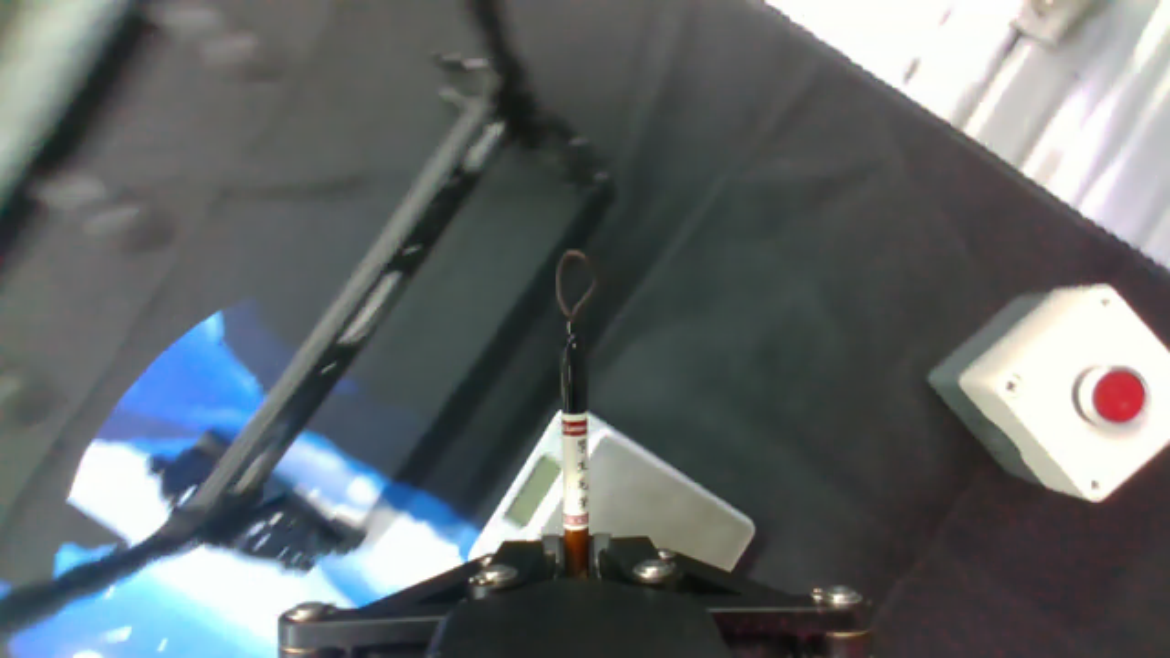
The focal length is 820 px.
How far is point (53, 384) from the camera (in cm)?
47.6
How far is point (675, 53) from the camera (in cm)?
47.6
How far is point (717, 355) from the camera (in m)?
0.47
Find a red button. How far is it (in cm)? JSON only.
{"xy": [1119, 392], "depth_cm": 37.4}
